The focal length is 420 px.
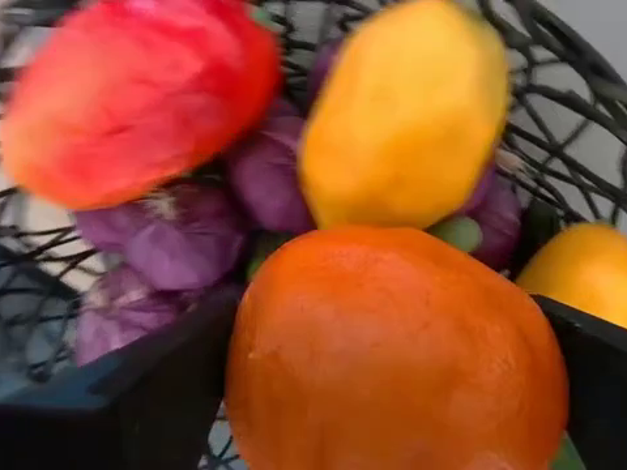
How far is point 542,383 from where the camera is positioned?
0.076 m

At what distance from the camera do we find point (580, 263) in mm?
144

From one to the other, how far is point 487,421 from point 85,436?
0.062 metres

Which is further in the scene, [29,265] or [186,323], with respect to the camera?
[29,265]

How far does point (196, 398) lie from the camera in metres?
0.086

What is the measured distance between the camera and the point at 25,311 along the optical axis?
0.230 meters

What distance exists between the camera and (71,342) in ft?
0.811

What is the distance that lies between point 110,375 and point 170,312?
14.1 cm

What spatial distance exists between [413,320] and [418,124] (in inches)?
2.27

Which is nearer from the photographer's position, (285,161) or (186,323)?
(186,323)

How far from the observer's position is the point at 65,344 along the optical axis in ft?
0.808

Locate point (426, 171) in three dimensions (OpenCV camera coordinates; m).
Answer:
(0.032, -0.018, 0.116)

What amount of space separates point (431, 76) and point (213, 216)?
10.0 cm

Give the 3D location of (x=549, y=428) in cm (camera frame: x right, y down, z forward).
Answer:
(4.4, 3.7, 7.6)

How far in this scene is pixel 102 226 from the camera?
0.189 metres

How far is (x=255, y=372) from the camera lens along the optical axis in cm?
8.4

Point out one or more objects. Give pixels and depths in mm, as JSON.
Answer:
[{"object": "orange", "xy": [396, 346], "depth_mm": 74}, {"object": "yellow pepper", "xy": [402, 111], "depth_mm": 110}]

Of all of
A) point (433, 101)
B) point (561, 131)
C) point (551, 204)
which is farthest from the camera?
point (561, 131)
